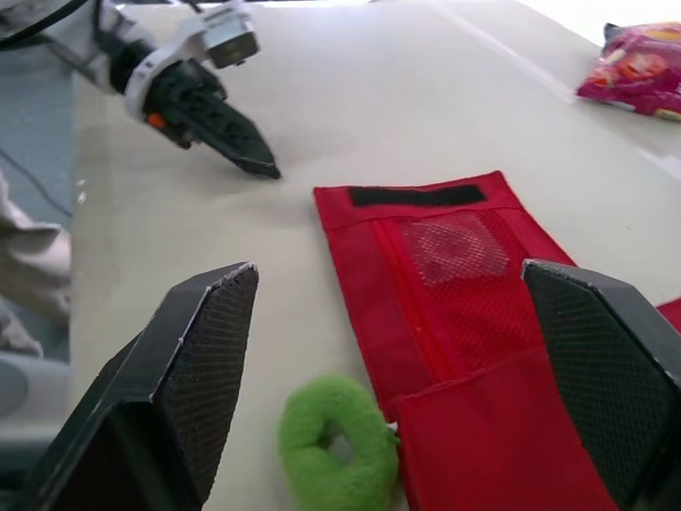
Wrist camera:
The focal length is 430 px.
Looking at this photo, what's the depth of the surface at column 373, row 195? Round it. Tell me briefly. Around 36 cm.
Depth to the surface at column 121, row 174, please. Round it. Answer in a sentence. It's roughly 35 cm from the lens.
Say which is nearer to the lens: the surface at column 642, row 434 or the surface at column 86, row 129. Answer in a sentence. The surface at column 642, row 434 is the nearer one.
